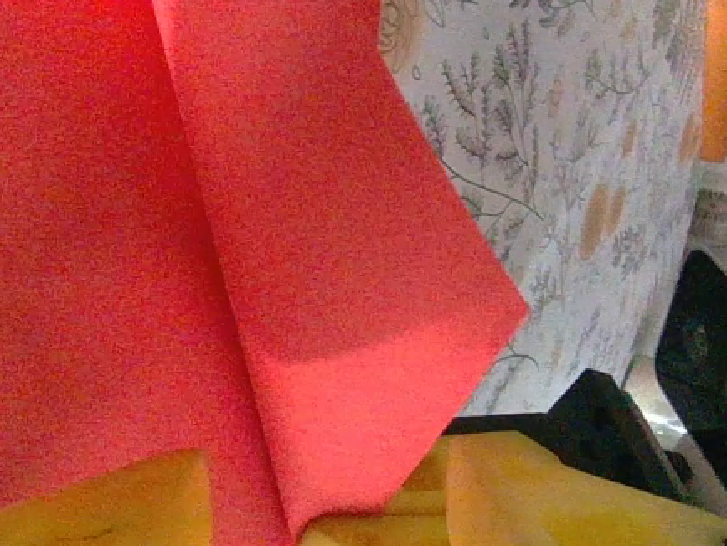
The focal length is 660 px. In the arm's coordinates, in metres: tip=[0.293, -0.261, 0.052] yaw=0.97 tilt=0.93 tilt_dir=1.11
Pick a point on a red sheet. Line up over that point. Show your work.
Red sheet: pixel (138, 243)
Going straight down, the gripper lands at: (166, 395)
Error right in the image ≈ -0.002 m
Error up in the image ≈ 0.029 m
Image right, in the arm's axes = (cos(yaw), sin(yaw)) = (cos(0.97), sin(0.97)) = (0.565, 0.825)
Image up, in the arm's axes = (-sin(yaw), cos(yaw)) = (-0.825, 0.565)
Move = error right · image right + error up · image up = -0.002 · (0.565, 0.825) + 0.029 · (-0.825, 0.565) = (-0.025, 0.015) m
Target = tip + move = (0.293, -0.261) + (-0.025, 0.015) = (0.268, -0.246) m
Length of the move = √((-0.025)² + 0.015²) = 0.029 m
Already lined up (within 0.02 m)? 0.029 ≥ 0.02, so no
